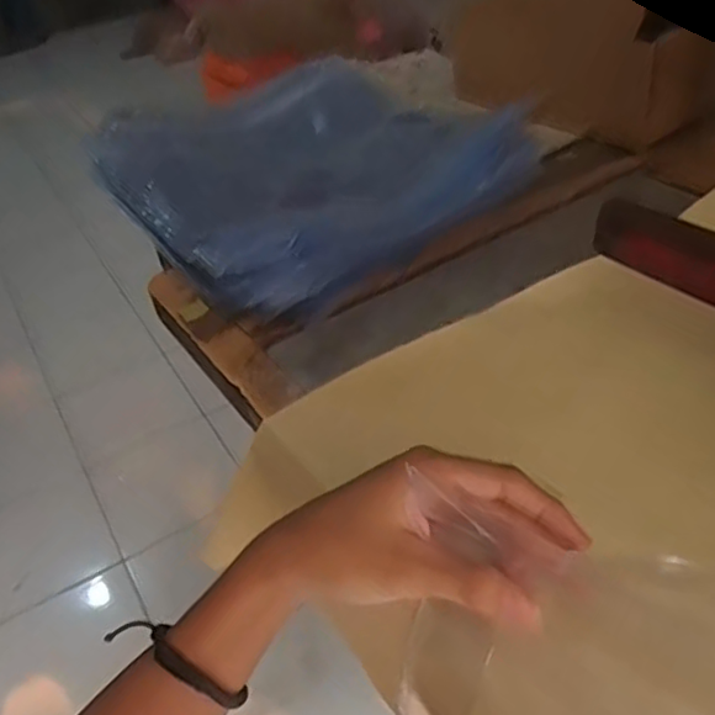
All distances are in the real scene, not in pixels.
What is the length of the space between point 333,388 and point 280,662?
3.015 feet

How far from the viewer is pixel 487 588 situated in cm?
30.2

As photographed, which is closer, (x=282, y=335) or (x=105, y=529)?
(x=282, y=335)

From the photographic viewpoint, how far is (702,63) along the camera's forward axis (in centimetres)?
65.7

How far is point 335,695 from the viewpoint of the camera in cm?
115.5

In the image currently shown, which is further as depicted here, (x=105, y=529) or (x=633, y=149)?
(x=105, y=529)

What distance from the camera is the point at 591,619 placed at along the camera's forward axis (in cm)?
30.9

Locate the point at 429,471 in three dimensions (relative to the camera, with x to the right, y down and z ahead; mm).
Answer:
(33, 52, 327)

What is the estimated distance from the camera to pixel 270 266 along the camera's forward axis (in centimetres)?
50.5

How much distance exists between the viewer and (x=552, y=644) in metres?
0.31

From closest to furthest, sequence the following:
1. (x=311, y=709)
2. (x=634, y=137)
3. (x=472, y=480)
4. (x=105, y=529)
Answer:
1. (x=472, y=480)
2. (x=634, y=137)
3. (x=311, y=709)
4. (x=105, y=529)

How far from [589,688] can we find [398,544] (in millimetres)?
98

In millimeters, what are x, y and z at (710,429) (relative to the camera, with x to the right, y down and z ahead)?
(204, 42, 415)

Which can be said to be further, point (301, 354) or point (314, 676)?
point (314, 676)

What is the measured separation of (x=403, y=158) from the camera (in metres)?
0.61

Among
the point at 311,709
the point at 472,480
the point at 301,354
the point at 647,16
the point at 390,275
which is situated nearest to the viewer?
the point at 472,480

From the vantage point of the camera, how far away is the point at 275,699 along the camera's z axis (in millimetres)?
1195

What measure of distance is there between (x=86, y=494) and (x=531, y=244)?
46.87 inches

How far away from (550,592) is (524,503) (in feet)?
0.13

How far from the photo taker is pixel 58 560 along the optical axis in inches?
55.99

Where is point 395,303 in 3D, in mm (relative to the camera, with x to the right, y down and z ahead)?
(29, -41, 555)

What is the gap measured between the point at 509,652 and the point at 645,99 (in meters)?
0.56

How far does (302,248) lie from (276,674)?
0.94 meters
